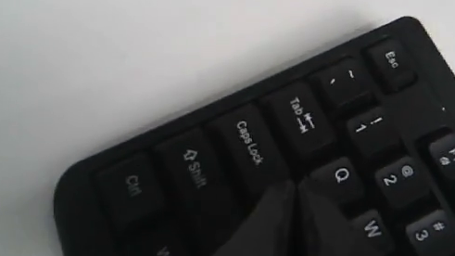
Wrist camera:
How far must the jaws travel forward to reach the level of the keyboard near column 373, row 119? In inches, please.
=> The approach depth from the fingertips to the keyboard near column 373, row 119 is about 1.6 inches.
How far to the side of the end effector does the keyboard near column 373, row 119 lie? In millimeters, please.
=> I need to move sideways to line up with the keyboard near column 373, row 119, and the move is 27 millimeters right.
